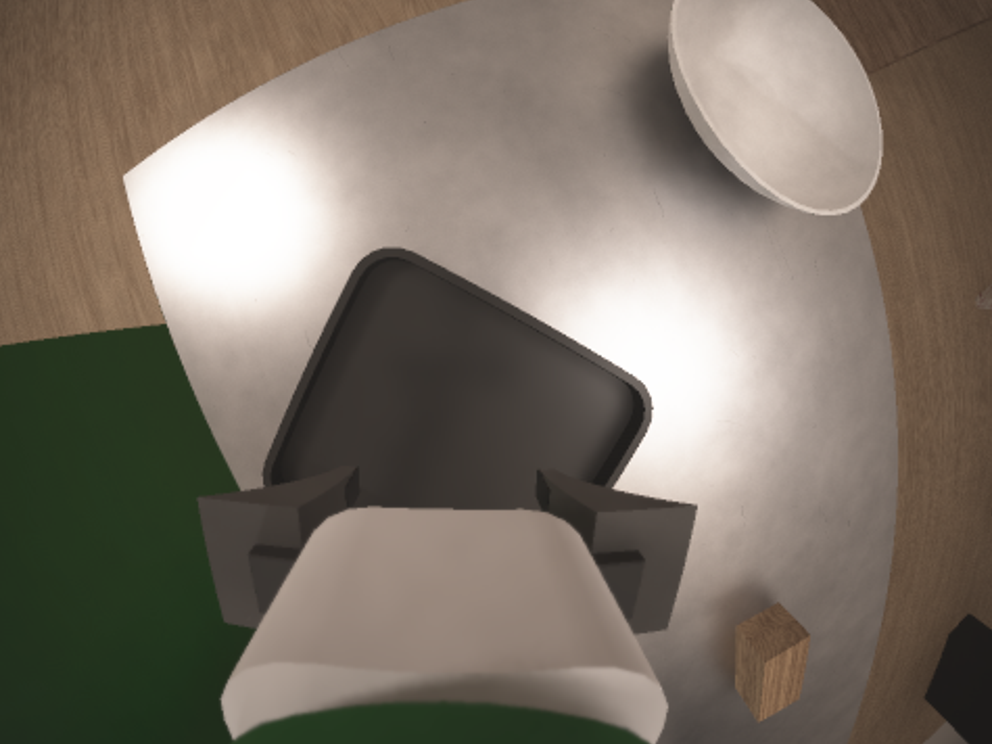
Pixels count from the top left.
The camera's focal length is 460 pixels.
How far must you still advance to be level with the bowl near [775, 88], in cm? Around 10.2 cm to go.
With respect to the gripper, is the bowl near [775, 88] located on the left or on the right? right
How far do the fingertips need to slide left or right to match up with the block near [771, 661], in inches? Best guess: 10.1 in right.
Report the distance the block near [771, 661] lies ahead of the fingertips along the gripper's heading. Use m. About 0.057 m along the axis.
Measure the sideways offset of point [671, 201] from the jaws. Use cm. That's 14.1 cm right.
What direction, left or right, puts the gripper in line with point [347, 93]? Pretty sure it's left.
